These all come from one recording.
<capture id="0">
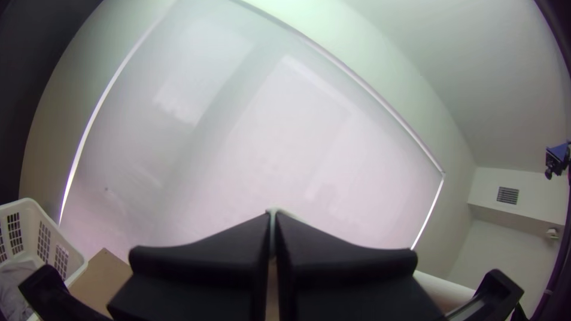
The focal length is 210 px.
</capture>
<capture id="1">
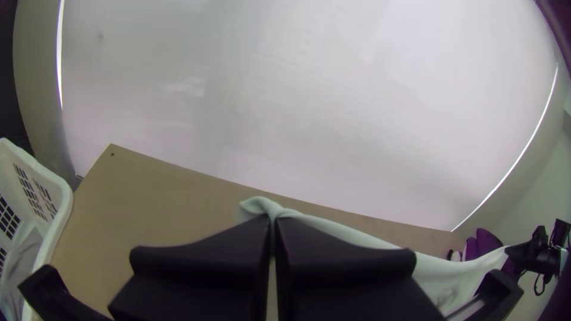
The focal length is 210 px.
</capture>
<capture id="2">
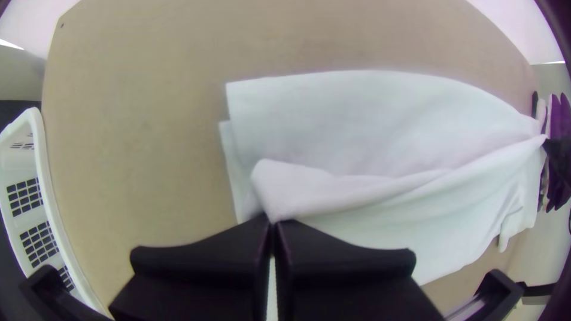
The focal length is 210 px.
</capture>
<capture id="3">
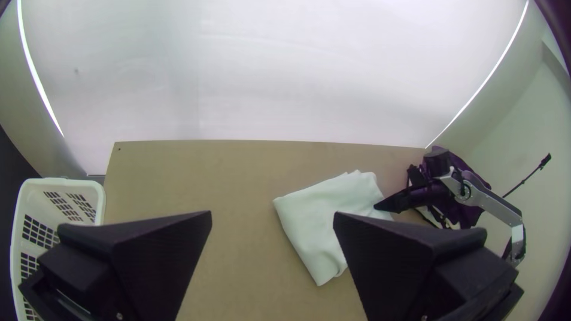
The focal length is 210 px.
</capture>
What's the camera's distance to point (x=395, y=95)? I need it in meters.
0.718 metres
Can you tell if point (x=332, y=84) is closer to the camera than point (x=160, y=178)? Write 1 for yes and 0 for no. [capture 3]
0
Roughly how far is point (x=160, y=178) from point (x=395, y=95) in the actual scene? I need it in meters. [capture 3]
0.847 metres
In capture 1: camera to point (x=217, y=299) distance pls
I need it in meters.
0.034 metres
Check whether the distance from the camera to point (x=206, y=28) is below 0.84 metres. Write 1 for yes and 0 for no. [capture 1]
1
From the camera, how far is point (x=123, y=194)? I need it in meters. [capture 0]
0.606 metres
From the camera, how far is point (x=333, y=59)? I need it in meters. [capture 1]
0.425 metres
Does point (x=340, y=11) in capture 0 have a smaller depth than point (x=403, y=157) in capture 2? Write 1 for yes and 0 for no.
0
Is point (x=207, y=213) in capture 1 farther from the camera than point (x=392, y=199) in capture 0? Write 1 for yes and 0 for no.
0
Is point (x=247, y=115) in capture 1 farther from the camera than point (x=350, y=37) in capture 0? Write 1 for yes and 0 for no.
0
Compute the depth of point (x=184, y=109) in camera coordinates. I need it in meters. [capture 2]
0.129 metres
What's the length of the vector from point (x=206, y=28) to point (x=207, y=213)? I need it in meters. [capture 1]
0.375 metres
